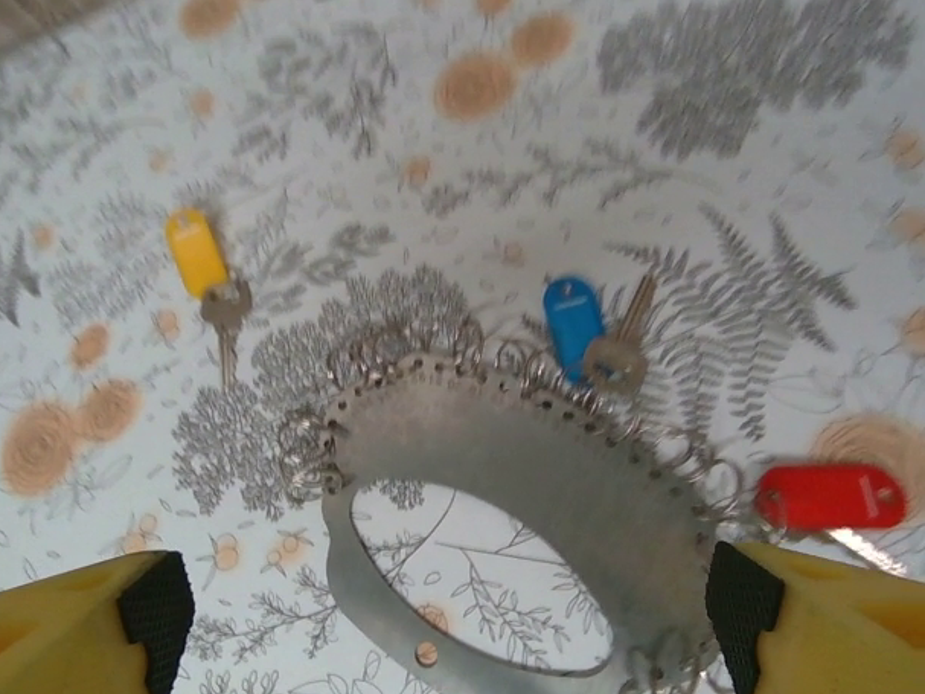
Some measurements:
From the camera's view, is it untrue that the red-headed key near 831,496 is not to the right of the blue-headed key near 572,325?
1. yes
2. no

1.

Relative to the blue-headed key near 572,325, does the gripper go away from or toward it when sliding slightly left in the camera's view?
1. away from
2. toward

1.

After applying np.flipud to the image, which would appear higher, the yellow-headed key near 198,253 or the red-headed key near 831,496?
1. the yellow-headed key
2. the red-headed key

2.

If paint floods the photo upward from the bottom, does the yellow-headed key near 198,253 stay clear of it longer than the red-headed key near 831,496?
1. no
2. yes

2.

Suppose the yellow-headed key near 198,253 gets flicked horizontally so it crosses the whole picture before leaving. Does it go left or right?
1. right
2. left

1.

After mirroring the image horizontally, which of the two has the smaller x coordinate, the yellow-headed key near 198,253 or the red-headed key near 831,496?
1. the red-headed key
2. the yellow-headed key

1.

